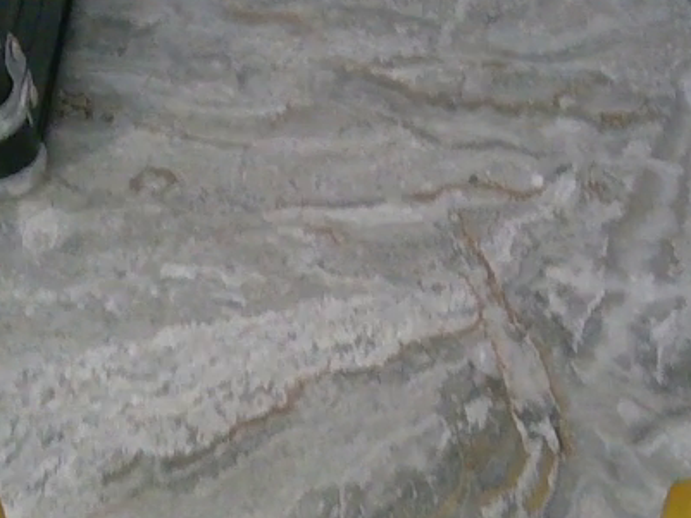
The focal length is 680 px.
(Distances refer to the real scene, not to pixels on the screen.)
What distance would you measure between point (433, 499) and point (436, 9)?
0.196 metres

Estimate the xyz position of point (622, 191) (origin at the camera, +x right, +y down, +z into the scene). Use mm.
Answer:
(91, -22, 224)

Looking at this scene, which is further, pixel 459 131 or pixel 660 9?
pixel 660 9

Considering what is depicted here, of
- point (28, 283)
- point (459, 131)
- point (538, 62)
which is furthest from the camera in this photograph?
point (538, 62)

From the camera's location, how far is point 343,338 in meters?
0.185

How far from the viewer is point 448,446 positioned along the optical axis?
6.67 inches

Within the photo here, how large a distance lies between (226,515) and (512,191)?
0.435ft

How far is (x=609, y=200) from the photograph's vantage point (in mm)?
221

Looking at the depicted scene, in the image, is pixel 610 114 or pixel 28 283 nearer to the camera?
pixel 28 283

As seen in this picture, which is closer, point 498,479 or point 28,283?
point 498,479

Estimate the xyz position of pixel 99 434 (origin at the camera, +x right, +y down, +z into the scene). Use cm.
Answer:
(-6.1, 4.4, 16.4)

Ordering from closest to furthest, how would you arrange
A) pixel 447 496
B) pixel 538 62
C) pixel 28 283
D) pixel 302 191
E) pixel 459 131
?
pixel 447 496, pixel 28 283, pixel 302 191, pixel 459 131, pixel 538 62

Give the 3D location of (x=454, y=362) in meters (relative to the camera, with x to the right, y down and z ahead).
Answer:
(0.029, 0.028, 0.183)

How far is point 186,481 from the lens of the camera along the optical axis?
15.9 cm

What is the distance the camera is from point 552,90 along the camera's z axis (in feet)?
0.821

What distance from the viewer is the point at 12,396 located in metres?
0.168

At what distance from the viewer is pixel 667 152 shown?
0.774 ft

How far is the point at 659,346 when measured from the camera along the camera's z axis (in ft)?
0.625

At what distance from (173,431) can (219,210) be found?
0.071m

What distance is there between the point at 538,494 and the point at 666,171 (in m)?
0.126

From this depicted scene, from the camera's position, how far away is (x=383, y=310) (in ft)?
0.625

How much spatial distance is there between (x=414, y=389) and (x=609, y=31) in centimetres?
18.2
